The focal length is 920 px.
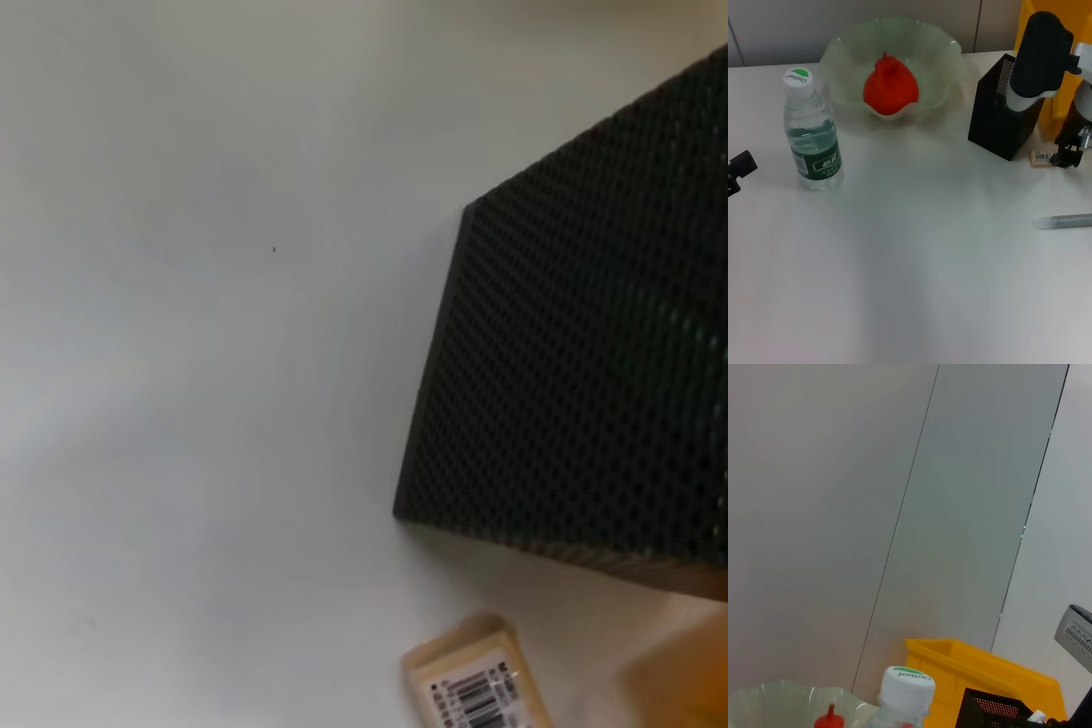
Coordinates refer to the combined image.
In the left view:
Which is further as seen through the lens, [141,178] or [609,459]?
[141,178]

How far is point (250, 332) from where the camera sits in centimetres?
18.9

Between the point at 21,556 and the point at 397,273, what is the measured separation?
0.096 m

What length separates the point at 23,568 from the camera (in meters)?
0.169

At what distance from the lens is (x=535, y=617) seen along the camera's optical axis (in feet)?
0.666

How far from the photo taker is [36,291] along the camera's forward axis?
17.5cm

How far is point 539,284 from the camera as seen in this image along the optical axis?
0.544 feet

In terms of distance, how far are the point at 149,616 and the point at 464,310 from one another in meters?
0.088

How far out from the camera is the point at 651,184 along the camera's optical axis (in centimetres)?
14.3

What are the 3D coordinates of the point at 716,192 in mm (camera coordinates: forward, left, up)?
(129, -48, 24)

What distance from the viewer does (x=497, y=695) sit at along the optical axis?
196 millimetres

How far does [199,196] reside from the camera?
18.9 centimetres

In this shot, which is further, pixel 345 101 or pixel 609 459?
pixel 345 101

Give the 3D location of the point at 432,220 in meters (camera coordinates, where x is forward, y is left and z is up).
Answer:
(0.206, -0.015, 0.032)

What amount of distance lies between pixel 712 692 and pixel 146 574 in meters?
0.129

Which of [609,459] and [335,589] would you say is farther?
[335,589]

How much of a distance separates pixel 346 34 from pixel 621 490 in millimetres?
124

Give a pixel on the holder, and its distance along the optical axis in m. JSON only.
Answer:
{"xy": [605, 381], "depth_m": 0.139}
